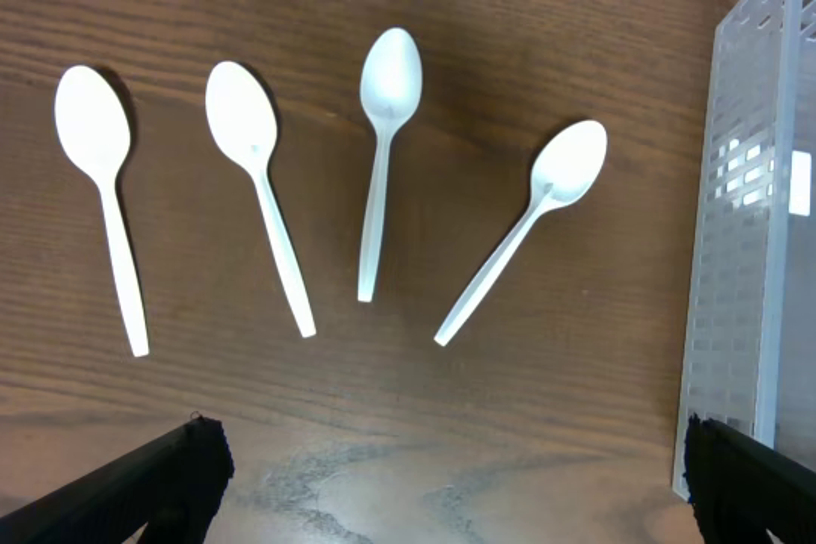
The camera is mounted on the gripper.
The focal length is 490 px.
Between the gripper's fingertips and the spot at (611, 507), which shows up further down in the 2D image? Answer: In the 2D image, the spot at (611, 507) appears further down.
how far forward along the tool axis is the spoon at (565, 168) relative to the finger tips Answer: Roughly 9.3 in ahead of the tips.
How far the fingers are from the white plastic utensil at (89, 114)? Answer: It's 12.2 in.
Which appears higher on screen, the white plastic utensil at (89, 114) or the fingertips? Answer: In the photo, the white plastic utensil at (89, 114) appears higher than the fingertips.
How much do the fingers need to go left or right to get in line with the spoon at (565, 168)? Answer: About 2.8 in right, I think.
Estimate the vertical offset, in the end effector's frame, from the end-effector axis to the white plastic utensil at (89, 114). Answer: The gripper should go 1.2 in up.
